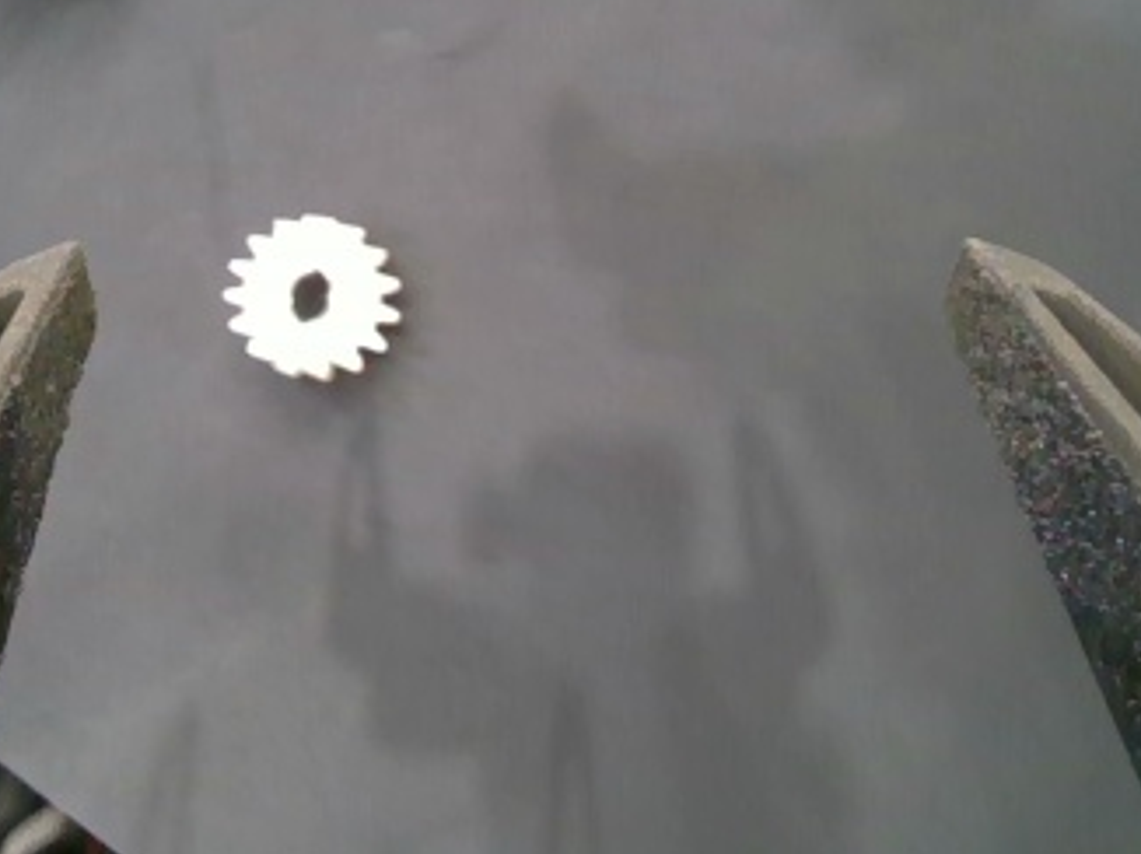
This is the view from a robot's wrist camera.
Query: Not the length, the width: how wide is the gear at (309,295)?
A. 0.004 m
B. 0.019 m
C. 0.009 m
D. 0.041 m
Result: D
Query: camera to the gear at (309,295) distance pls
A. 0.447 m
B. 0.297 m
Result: B
